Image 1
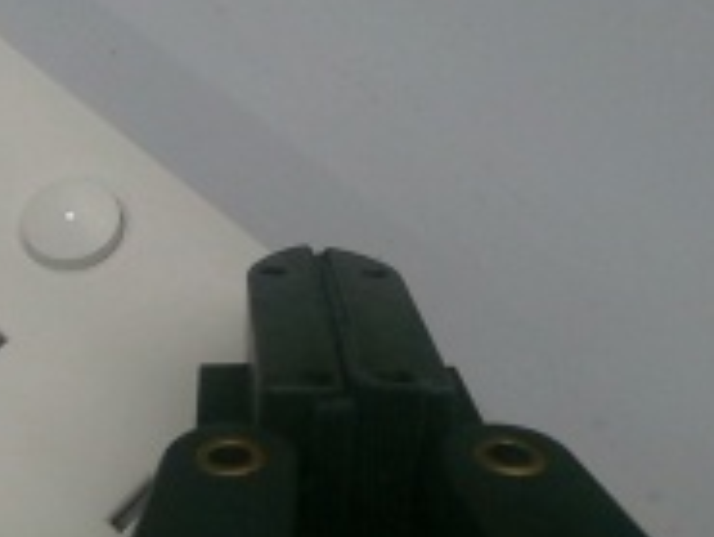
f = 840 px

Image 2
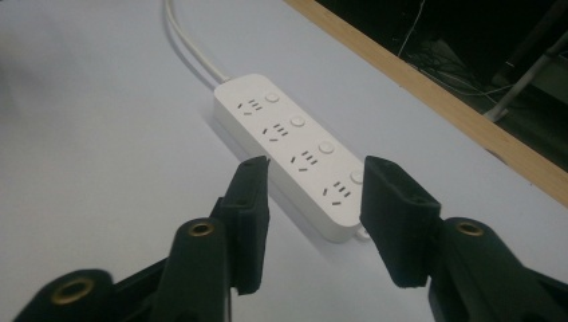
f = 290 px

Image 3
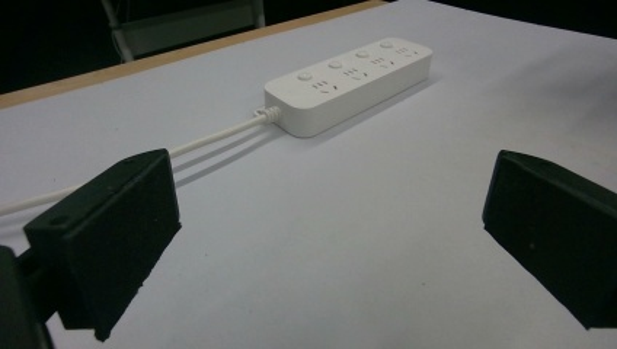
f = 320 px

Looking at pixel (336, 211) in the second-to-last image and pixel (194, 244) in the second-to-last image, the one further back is pixel (336, 211) in the second-to-last image.
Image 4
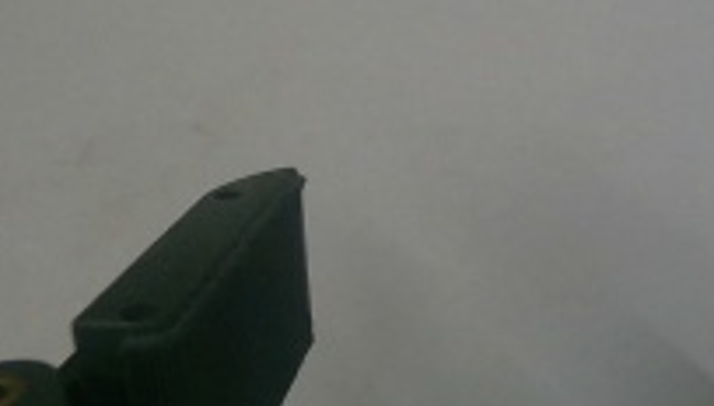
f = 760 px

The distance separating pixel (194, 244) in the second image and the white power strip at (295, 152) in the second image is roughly 21 cm.
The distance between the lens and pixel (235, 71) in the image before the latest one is 40 cm.
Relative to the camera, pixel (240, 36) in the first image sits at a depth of 18 cm.
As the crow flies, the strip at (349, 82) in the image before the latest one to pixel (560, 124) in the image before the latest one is 21 cm.
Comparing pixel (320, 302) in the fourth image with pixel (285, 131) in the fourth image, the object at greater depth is pixel (285, 131) in the fourth image.
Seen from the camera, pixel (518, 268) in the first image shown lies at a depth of 16 cm.
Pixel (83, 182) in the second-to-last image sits 25 cm from the camera.
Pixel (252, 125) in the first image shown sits 17 cm from the camera.
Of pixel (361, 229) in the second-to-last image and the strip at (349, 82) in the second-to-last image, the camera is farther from the strip at (349, 82) in the second-to-last image.
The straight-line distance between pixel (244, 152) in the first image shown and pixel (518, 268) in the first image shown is 6 cm.
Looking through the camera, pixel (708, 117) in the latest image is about 14 cm away.
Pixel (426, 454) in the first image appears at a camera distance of 8 cm.
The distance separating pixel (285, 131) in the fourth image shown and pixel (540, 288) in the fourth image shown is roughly 6 cm.
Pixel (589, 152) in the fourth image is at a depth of 14 cm.
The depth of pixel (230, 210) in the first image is 16 cm.
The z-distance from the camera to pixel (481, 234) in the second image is 7 cm.
